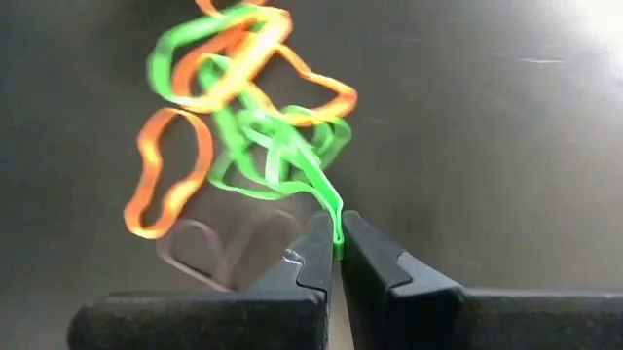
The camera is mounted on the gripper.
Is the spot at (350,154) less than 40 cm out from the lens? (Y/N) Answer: Y.
